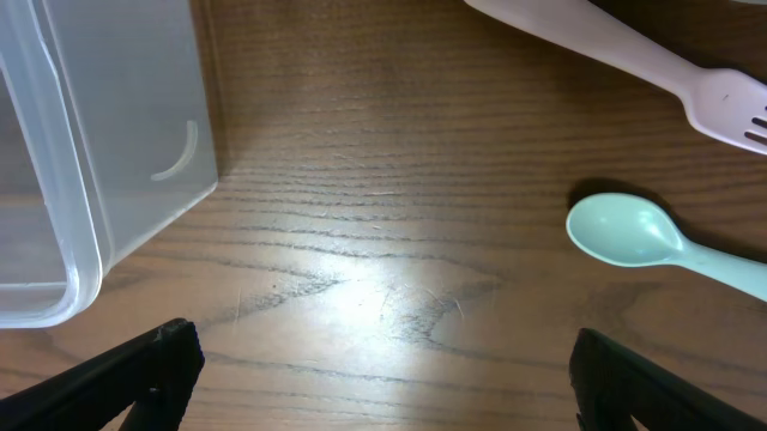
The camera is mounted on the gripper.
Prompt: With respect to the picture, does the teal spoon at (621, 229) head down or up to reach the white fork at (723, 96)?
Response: Up

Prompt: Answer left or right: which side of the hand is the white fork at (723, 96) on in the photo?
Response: Right

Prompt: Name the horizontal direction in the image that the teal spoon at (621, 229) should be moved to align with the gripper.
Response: Left

